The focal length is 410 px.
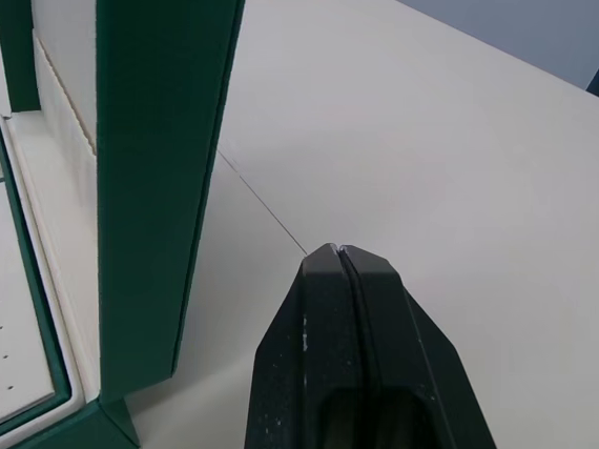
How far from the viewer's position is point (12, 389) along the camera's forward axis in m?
0.150

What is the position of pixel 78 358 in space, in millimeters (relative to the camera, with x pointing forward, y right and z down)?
(158, -84, 51)

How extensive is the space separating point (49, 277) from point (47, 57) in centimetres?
12.4

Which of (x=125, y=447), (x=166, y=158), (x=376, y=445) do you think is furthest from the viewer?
(x=125, y=447)

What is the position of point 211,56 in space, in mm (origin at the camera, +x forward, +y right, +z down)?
(85, -18, -35)

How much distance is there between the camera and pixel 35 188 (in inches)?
8.61

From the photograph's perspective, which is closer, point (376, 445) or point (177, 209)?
point (376, 445)

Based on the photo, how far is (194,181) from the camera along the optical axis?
4.00 inches

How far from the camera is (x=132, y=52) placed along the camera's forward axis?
78 millimetres

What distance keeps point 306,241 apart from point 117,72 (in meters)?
0.202

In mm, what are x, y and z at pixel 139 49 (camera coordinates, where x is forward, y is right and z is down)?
(78, -30, -33)

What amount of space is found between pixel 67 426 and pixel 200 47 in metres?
0.136

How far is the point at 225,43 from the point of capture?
8.5 cm

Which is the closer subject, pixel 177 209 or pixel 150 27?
pixel 150 27

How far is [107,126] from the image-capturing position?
0.084 m

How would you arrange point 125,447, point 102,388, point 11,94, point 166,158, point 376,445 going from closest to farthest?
point 376,445
point 166,158
point 102,388
point 125,447
point 11,94

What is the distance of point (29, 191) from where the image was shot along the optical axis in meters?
0.217

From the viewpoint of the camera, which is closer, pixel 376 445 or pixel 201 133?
pixel 376 445

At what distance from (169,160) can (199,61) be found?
23 mm

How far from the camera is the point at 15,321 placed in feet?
0.553

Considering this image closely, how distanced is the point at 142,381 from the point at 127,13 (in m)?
0.126

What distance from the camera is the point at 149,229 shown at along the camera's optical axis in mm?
104

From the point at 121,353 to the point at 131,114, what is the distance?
0.085m
